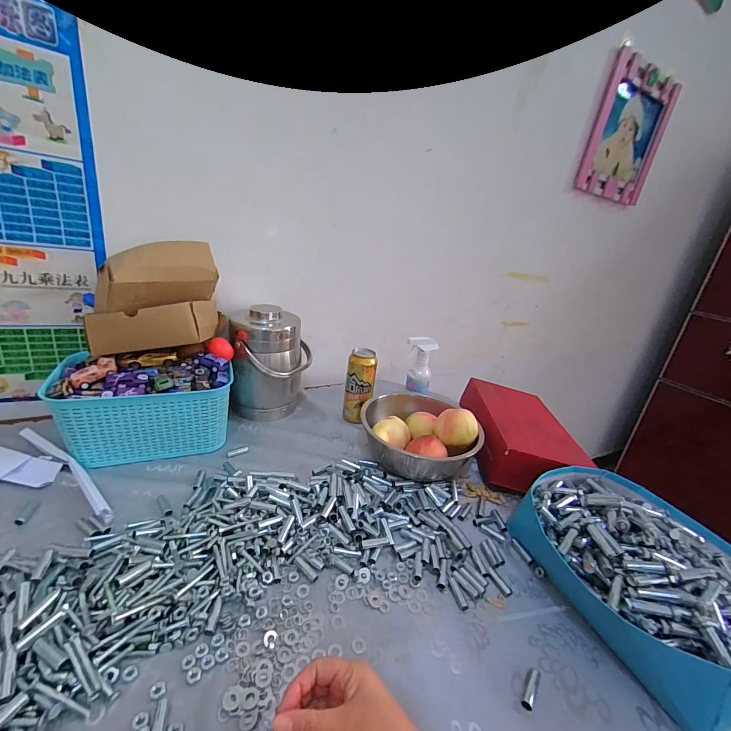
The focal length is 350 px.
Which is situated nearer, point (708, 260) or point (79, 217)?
point (79, 217)

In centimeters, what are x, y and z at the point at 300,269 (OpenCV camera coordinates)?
(-15.5, -22.8, 83.9)

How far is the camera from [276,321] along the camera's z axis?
2.448 feet

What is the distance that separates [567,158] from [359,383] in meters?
0.93

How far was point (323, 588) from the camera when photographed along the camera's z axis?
0.45 metres

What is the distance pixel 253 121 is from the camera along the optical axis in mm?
664

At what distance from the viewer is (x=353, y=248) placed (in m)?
0.90

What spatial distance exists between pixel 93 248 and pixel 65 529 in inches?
18.81

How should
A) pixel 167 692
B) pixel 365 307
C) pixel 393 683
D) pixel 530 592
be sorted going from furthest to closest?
pixel 365 307 > pixel 530 592 > pixel 393 683 > pixel 167 692

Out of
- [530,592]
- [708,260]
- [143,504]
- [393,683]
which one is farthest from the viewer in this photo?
[708,260]

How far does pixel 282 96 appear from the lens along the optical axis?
664mm

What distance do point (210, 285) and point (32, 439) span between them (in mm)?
404

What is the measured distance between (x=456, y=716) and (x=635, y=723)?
190 mm

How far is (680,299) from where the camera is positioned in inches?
61.87

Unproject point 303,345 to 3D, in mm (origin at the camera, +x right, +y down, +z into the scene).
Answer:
(-144, -47, 818)

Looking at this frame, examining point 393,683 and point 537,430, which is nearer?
point 393,683

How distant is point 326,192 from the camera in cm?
79.7

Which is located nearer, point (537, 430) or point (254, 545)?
point (254, 545)

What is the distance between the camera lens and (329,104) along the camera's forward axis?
2.352 feet

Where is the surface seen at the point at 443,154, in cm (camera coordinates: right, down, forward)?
(20.3, -54.7, 91.6)

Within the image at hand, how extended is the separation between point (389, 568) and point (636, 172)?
145.6 cm

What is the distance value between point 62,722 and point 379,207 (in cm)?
97.6

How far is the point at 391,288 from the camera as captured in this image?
100.8 centimetres
